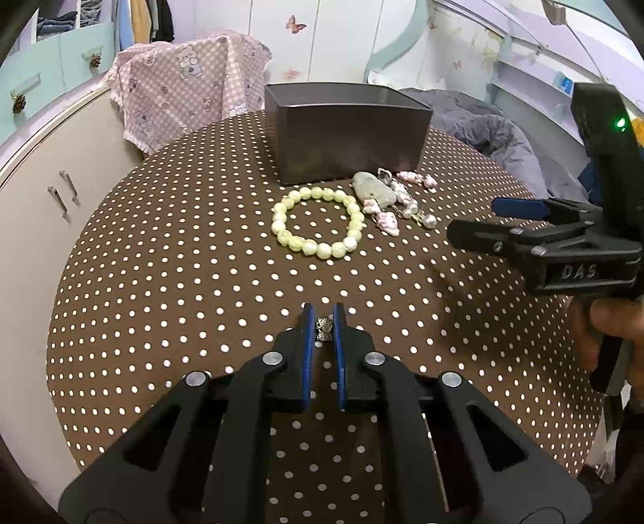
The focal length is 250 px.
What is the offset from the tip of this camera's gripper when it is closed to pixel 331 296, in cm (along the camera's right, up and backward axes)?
(0.5, 0.8, -1.0)

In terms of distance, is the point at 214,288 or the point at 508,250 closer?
the point at 508,250

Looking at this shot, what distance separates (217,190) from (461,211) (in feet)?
0.73

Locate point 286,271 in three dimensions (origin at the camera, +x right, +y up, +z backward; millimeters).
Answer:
(-22, -14, -148)

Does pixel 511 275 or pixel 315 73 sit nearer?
pixel 511 275

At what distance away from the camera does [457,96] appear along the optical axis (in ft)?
3.94

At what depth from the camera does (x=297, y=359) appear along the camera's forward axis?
8.2cm

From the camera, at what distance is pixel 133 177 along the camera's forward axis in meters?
0.20

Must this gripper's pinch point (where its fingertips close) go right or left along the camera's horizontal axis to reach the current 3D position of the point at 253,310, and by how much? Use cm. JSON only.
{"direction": "left", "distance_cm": 3.8}

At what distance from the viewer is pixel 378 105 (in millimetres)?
168

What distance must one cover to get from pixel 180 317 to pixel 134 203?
0.13m

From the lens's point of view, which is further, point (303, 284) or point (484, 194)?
point (484, 194)

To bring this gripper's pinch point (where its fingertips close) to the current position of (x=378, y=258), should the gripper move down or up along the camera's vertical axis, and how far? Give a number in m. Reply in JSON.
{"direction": "up", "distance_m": 0.028}

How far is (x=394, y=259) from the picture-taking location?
0.535 ft

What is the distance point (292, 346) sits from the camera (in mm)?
89

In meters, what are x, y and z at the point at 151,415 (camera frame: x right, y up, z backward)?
(-0.049, -0.047, -0.046)

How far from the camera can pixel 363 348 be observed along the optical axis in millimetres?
87

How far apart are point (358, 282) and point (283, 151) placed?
111 millimetres

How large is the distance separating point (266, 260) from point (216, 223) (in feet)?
0.17

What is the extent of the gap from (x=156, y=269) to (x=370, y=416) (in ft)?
0.50

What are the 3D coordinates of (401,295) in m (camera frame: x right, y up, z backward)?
(0.048, -0.028, -0.145)

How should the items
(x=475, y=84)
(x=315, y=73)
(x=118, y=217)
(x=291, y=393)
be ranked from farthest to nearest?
(x=475, y=84) > (x=315, y=73) > (x=118, y=217) > (x=291, y=393)

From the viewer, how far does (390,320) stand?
0.436ft

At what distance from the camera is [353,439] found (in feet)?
0.29

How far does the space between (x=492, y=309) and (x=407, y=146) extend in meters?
0.16

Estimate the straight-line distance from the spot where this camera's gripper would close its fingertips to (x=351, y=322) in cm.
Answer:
1.6

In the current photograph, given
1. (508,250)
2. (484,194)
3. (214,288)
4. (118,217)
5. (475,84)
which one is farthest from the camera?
(475,84)
